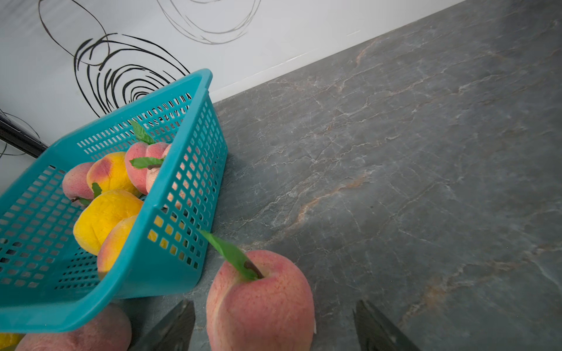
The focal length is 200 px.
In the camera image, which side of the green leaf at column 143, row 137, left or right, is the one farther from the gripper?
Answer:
left
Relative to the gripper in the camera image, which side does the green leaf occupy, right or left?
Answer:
left
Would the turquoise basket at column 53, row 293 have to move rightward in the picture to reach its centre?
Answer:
yes
